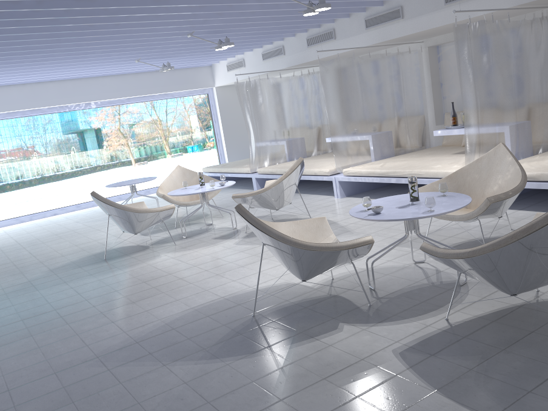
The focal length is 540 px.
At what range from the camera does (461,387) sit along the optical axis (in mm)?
2331

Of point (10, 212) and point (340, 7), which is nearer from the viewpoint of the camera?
point (340, 7)

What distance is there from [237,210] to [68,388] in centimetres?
139

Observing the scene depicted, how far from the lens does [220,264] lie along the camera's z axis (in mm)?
4962

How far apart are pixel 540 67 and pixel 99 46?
556cm

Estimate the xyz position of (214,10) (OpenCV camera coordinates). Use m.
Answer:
(-0.65, -2.14, 5.92)

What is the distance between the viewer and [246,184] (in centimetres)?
1038

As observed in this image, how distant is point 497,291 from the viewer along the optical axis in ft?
10.8

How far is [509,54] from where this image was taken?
5588 millimetres

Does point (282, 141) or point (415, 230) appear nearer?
point (415, 230)

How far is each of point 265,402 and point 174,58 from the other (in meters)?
8.27

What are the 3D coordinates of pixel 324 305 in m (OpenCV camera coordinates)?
(0.34, 0.66, 3.55)

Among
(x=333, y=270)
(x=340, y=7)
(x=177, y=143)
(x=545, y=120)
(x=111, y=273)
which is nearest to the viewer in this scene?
(x=333, y=270)

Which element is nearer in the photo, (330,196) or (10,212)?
(330,196)

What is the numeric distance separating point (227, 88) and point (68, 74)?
3.56m

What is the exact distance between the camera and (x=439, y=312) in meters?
3.14

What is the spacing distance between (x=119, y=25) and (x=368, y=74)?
133 inches

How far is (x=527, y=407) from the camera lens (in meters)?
2.12

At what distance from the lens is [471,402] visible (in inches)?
87.0

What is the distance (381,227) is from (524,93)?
228cm

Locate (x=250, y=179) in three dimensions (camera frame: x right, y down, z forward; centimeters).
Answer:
(-48, -55, 1114)

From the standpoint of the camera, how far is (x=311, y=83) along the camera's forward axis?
969 cm

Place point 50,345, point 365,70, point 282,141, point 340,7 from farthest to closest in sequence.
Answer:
point 282,141 > point 365,70 > point 340,7 > point 50,345
